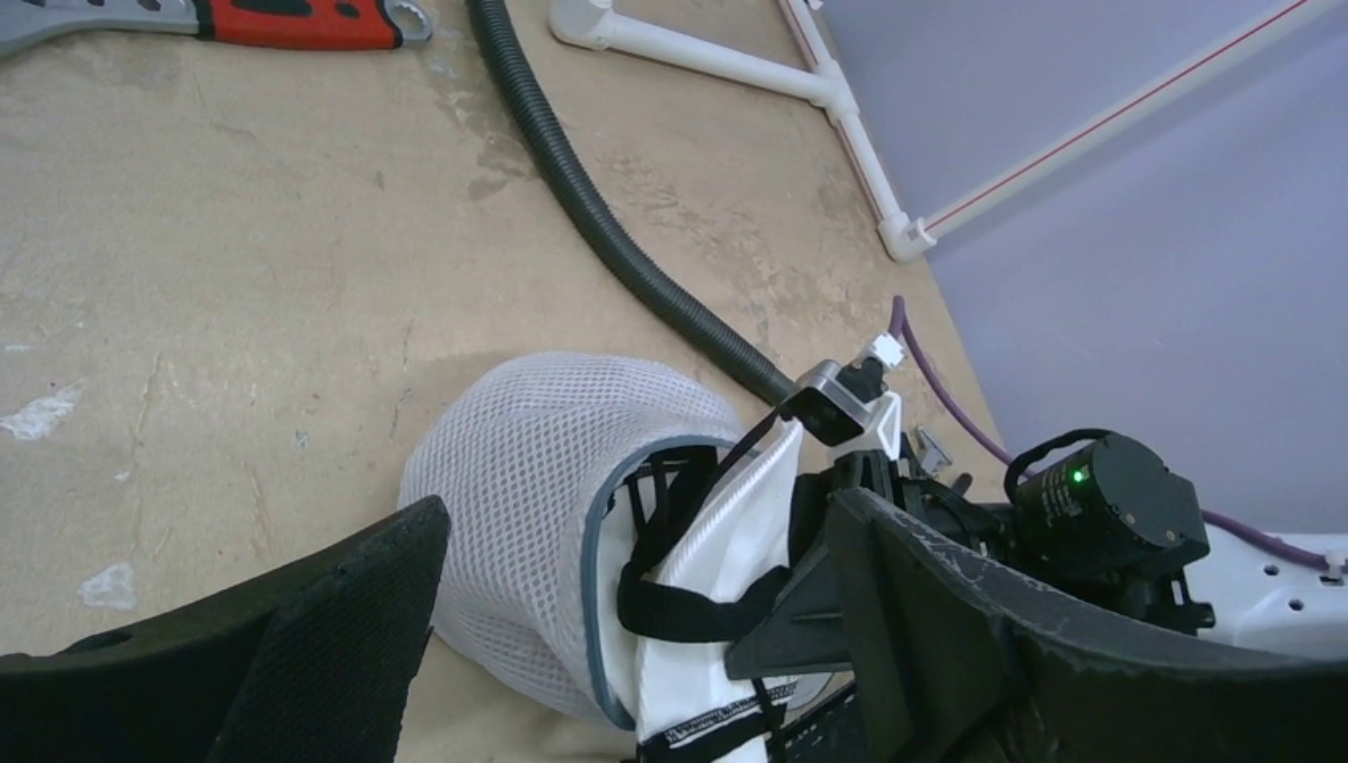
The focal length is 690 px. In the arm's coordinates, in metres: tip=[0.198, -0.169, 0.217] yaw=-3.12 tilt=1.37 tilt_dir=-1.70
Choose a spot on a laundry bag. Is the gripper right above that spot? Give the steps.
Laundry bag: at (517, 477)
Spot straight below the gripper: (362, 624)
Gap right in the picture ≈ 0.024 m
Gap up in the picture ≈ 0.047 m
Picture right, in the arm's axes = (cos(yaw), sin(yaw)) = (cos(-3.12), sin(-3.12)) = (-1.000, -0.022)
Picture up, in the arm's axes = (-sin(yaw), cos(yaw)) = (0.022, -1.000)
Move = gap right * picture right + gap up * picture up = 0.024 * (-1.000, -0.022) + 0.047 * (0.022, -1.000) = (-0.023, -0.048) m
Target = tip + move = (0.198, -0.169) + (-0.023, -0.048) = (0.175, -0.217) m
Length of the move = sqrt((-0.023)^2 + (-0.048)^2) = 0.053 m
Lined up (within 0.02 m)? 0.053 >= 0.02, so no
